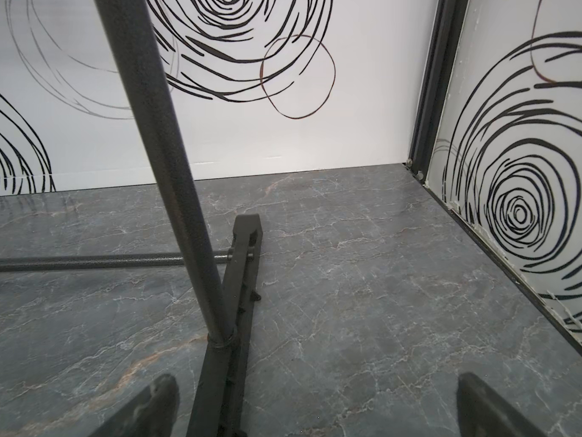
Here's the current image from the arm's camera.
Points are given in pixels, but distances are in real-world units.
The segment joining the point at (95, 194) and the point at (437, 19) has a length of 56.4cm.
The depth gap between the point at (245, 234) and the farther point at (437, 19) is 10.4cm.
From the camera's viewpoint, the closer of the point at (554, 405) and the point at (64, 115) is the point at (554, 405).
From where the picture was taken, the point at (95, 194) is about 44.5cm away.
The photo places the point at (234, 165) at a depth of 51.0cm.
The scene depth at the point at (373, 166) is 47.7cm.
